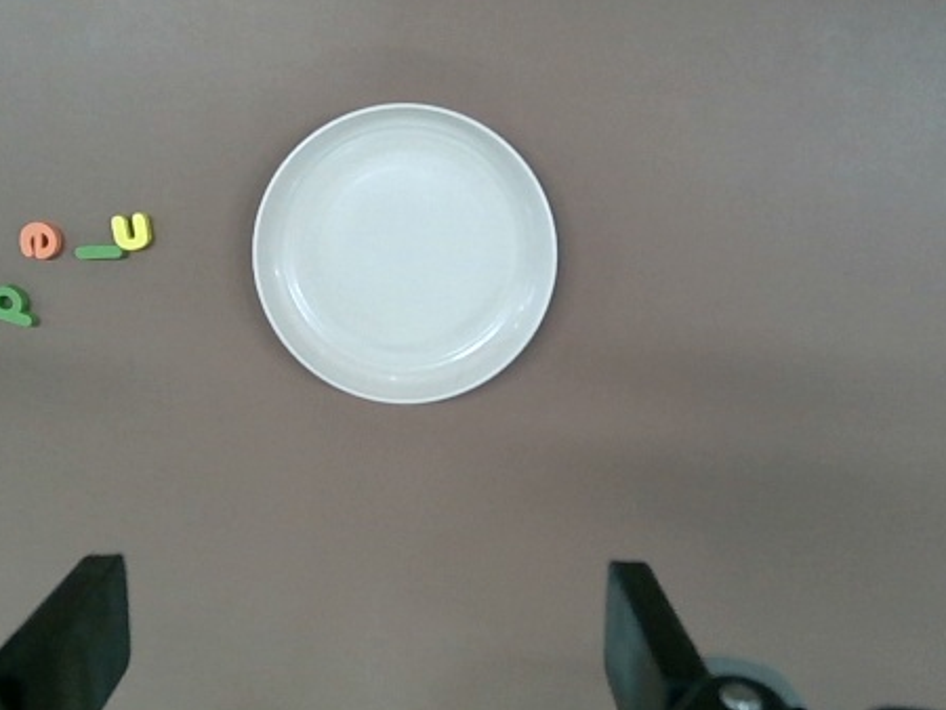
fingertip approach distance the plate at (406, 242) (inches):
15.6
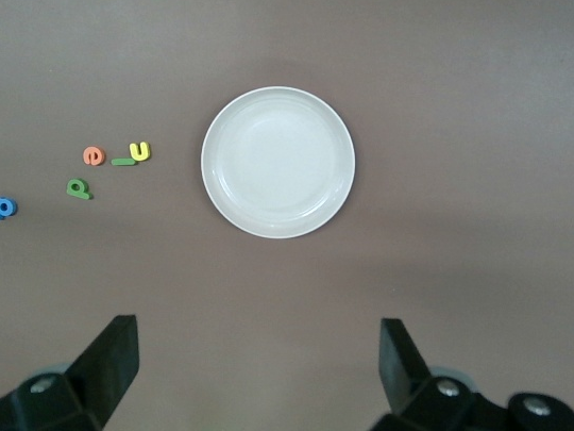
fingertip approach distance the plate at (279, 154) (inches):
15.6
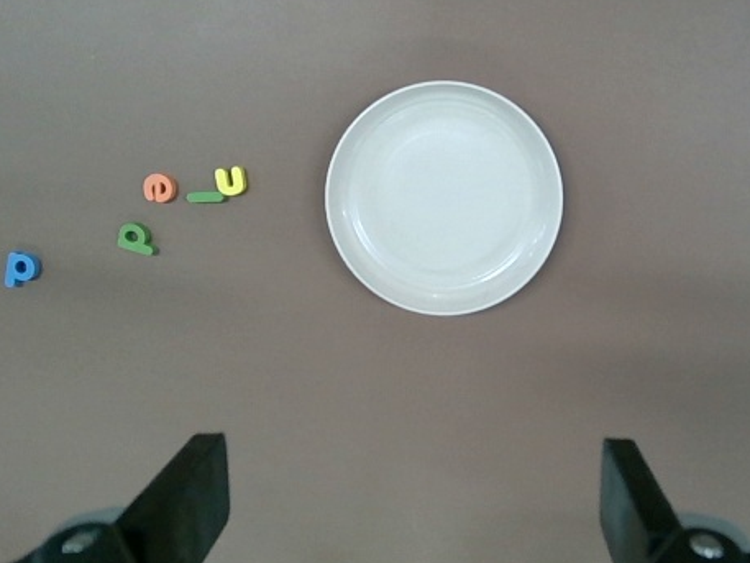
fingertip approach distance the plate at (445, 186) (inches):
15.6
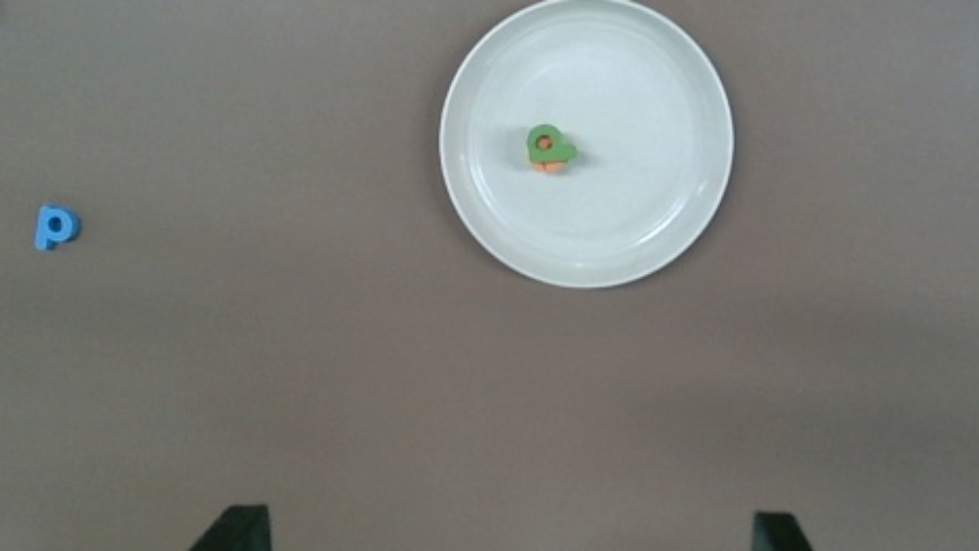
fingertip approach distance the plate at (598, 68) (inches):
16.5
